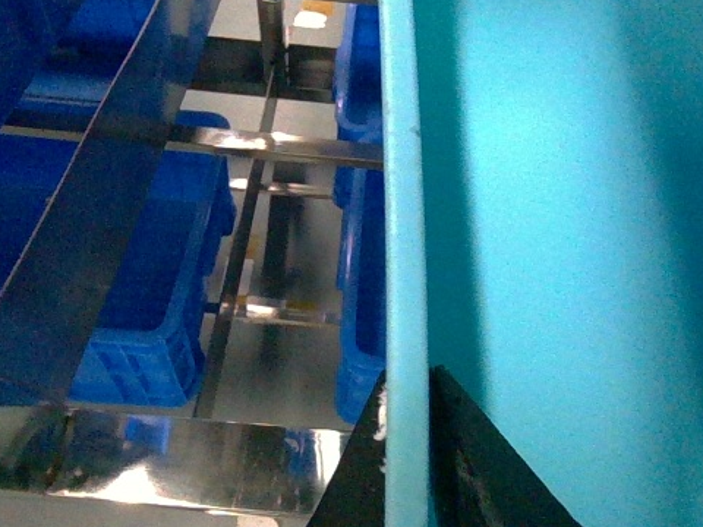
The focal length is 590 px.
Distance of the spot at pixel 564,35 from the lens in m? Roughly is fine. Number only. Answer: 0.18
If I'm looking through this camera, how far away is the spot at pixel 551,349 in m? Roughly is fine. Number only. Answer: 0.15
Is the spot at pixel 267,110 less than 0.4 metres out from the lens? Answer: No.
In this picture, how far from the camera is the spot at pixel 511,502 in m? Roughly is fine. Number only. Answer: 0.07
